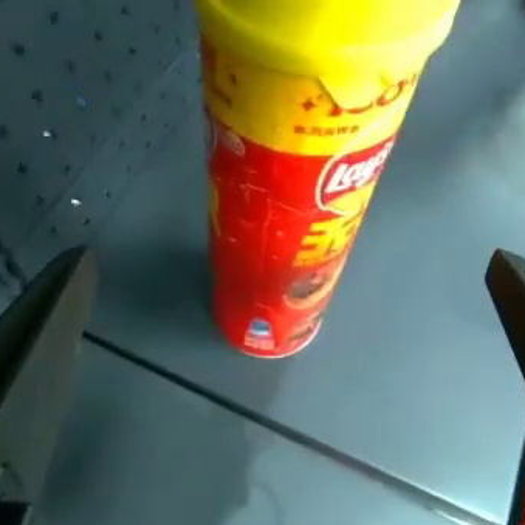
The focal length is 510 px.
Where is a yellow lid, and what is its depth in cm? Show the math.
Location: (310, 37)
Endpoints: (212, 41), (442, 41)
Size in pixels = 442 - 212 = 230 px
Actual size ≈ 5.5 cm
Distance from the camera = focal length × actual size / size in pixels = 510 × 5.5 / 230 = 12.2 cm
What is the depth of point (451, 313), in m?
0.315
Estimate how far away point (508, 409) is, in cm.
28.6
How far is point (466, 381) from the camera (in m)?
0.294
